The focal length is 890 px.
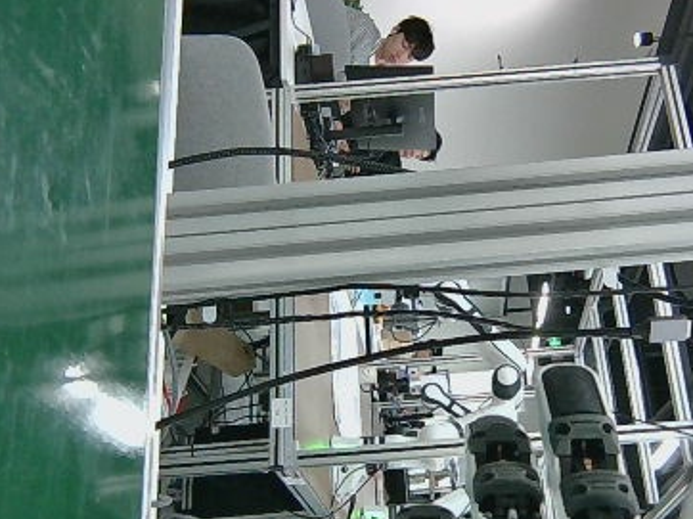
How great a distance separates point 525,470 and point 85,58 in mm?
218

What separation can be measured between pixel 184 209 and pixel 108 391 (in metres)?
0.221

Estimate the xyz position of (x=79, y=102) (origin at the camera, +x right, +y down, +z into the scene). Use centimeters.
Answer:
(-9.1, -5.3, 31.9)

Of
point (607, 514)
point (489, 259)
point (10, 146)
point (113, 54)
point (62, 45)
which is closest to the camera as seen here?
point (607, 514)

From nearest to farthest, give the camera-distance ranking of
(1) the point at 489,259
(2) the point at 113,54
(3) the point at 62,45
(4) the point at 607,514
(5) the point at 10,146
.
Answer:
1. (4) the point at 607,514
2. (5) the point at 10,146
3. (3) the point at 62,45
4. (2) the point at 113,54
5. (1) the point at 489,259

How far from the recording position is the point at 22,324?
257 millimetres

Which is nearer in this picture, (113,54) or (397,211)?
(113,54)

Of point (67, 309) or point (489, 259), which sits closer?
point (67, 309)

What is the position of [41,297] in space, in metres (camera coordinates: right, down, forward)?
(-0.090, 0.012, 0.272)

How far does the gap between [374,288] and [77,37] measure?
22.5 cm

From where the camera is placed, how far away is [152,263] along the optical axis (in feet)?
1.277

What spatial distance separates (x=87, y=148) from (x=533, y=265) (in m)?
0.264

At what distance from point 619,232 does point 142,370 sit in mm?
274

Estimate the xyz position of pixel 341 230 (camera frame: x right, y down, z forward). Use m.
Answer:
(-0.002, -0.016, 0.505)

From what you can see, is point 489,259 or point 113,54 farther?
point 489,259

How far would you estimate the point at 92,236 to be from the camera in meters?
0.319

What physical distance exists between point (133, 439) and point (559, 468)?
0.588 feet

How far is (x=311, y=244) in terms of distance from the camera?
19.84 inches

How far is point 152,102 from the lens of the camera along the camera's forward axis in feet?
1.353

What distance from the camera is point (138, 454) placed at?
0.341 m

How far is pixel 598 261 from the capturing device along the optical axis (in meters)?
0.494

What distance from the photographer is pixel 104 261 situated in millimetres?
329

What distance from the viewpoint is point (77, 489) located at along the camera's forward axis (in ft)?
0.925
